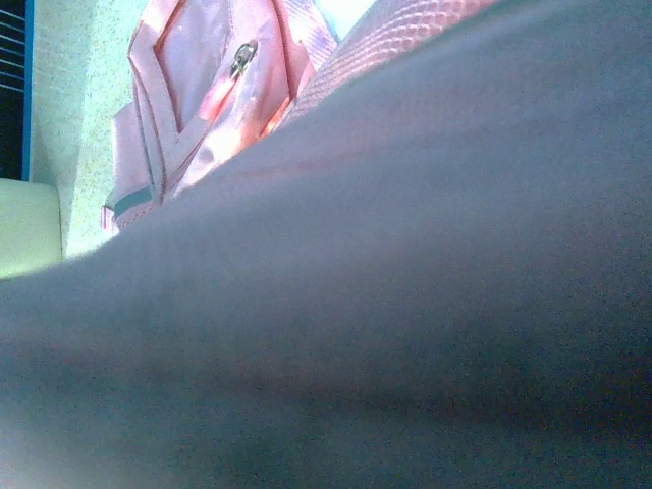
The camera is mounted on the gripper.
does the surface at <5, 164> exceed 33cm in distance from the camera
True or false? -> True
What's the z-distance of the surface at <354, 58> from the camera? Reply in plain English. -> Seen from the camera, the surface at <354, 58> lies at a depth of 10.8cm.
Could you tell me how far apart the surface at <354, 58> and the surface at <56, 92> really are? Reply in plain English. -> Measured point to point, the surface at <354, 58> and the surface at <56, 92> are 56.9cm apart.
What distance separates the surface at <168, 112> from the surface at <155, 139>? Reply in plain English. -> The Euclidean distance from the surface at <168, 112> to the surface at <155, 139> measures 1.9cm.
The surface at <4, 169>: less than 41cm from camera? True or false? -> False
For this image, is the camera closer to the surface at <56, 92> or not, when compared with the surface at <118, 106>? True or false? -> False
